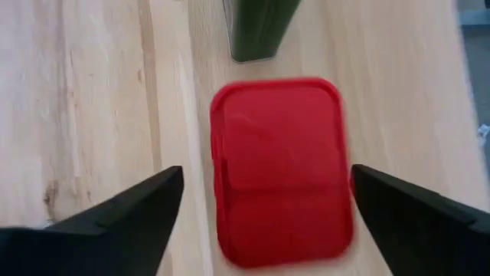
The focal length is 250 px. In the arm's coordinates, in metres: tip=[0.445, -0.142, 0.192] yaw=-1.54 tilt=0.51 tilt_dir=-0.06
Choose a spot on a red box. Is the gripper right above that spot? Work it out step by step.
Red box: at (279, 169)
Where the gripper would land: (268, 178)
Offset right in the picture ≈ 0.000 m
Offset up in the picture ≈ 0.004 m
Picture right, in the arm's axes = (cos(yaw), sin(yaw)) = (cos(-1.54), sin(-1.54)) = (0.031, -1.000)
Picture up, in the arm's axes = (-sin(yaw), cos(yaw)) = (1.000, 0.031)
Move = offset right × picture right + offset up × picture up = 0.000 × (0.031, -1.000) + 0.004 × (1.000, 0.031) = (0.004, 0.000) m
New position = tip + move = (0.445, -0.142) + (0.004, 0.000) = (0.449, -0.142) m
Distance to move = √(0.004² + 0.000²) = 0.004 m
Lined up (within 0.02 m)? 0.004 < 0.02, so yes
